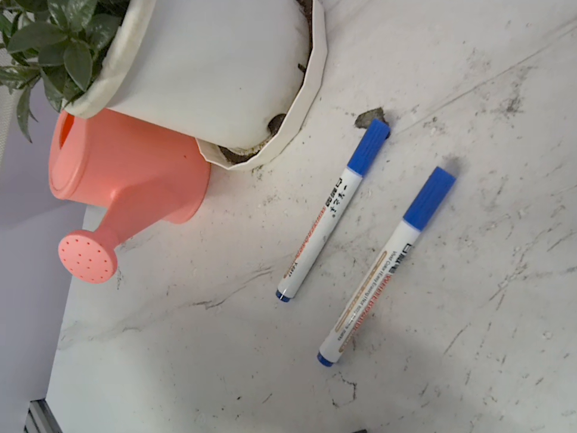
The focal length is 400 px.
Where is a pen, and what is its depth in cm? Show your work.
Pixel: (377, 134)
Edge pixels: (280, 299), (383, 122)
Apparent span = sqrt((383 - 280)^2 + (299 - 122)^2) = 205 px
Actual span: about 13.5 cm
Distance = focal length * actual span / apparent span = 400 * 13.5 / 205 = 26.3 cm
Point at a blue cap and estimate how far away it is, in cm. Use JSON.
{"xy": [440, 181], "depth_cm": 22.5}
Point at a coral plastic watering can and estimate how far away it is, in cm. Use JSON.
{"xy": [130, 166], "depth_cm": 34.8}
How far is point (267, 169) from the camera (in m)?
0.346
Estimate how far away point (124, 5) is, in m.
0.224
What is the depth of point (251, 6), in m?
0.272
